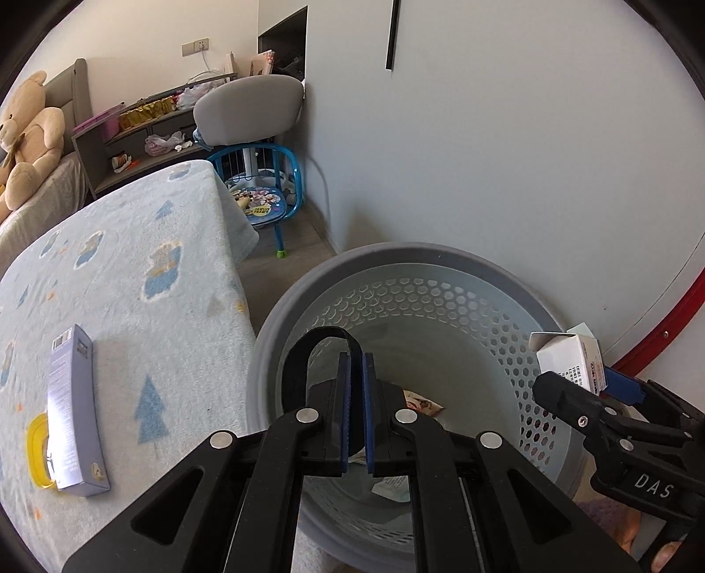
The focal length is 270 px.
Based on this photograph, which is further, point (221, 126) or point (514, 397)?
point (221, 126)

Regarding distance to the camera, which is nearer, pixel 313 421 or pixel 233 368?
pixel 313 421

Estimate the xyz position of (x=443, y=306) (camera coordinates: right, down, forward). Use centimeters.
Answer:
(9.6, 0.6, 28.1)

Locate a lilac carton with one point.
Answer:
(73, 414)

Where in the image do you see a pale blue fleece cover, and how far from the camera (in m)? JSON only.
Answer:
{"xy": [132, 282], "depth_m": 0.223}

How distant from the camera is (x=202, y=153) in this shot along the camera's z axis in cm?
91.5

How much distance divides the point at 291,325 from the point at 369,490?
270 millimetres

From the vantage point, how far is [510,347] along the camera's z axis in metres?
0.248

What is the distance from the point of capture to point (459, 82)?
25.4 cm

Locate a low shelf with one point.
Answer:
(146, 132)

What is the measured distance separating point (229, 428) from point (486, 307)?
0.834ft

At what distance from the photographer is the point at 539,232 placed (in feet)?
0.829

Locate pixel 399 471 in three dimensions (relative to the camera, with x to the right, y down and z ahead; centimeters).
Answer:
(1.3, 4.8, 6.5)

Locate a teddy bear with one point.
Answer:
(27, 137)

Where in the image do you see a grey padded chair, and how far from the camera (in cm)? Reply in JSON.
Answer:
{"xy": [251, 108], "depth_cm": 62.6}

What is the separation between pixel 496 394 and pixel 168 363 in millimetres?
328

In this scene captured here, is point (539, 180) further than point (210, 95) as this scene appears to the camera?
No

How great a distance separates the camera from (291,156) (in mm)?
764

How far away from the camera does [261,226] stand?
76.6 centimetres

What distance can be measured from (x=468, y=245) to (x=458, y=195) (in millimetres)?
75

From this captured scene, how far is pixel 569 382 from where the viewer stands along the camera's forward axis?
0.095 metres

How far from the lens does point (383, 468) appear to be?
0.211 ft
